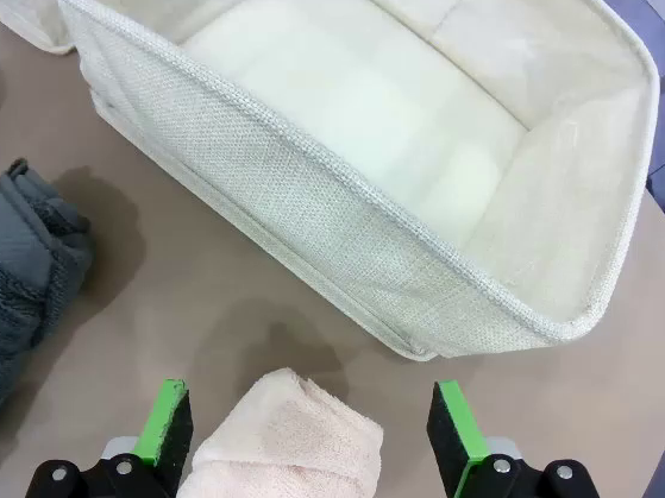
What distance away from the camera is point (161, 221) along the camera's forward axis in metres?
0.234

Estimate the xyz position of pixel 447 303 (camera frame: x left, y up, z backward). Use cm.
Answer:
(-4.6, -2.1, -16.5)

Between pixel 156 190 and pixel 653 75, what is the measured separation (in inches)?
12.57

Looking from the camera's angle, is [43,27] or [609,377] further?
[609,377]

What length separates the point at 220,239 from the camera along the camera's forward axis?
23.9cm

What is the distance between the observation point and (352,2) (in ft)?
0.950

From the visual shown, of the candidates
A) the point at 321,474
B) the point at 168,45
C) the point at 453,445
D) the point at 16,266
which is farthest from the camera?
the point at 321,474

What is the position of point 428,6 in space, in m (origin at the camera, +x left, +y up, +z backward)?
(-0.072, 0.181, -0.282)

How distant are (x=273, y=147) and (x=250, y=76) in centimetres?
14.6

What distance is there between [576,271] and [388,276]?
0.084 metres

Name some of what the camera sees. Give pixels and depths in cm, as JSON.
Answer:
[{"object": "pink towel", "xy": [283, 451], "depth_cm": 18.5}]

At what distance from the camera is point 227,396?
226mm

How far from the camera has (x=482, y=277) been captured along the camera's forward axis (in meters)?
0.138

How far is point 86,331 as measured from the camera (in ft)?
0.705

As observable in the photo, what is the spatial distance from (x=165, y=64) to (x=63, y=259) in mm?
101

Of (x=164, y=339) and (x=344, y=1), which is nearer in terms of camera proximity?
(x=164, y=339)

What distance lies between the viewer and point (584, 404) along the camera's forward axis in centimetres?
27.4

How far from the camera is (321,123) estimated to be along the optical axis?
0.870ft
